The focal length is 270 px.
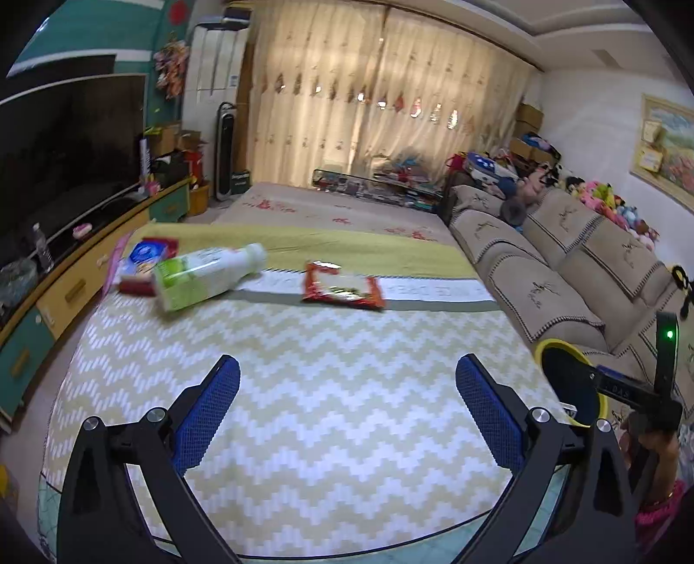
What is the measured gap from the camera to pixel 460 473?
18.4 centimetres

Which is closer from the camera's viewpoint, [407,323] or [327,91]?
[407,323]

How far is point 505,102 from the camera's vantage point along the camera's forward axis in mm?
2002

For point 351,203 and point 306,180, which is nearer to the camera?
point 351,203

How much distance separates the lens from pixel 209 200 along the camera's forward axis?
2132mm

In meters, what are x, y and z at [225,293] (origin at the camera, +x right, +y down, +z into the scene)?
(-0.151, 0.009, 0.315)

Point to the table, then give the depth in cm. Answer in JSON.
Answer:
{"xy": [338, 434], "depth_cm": 20.7}

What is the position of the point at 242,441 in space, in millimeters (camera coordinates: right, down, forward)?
(-84, 128, 181)

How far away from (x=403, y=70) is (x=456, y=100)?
63.8 cm

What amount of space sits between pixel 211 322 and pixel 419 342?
24.6cm

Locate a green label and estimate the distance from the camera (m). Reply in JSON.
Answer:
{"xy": [203, 277], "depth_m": 0.263}

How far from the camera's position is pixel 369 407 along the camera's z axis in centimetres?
23.4

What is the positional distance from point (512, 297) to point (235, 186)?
252.6cm

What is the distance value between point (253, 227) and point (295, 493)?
1.259ft

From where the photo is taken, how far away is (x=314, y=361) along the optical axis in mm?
266

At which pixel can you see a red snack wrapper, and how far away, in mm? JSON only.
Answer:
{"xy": [342, 290], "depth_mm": 353}

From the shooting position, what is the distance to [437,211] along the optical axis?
2.51 metres

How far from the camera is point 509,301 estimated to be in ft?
4.07

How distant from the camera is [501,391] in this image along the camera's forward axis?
0.08m

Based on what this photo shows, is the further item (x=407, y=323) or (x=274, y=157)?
(x=274, y=157)
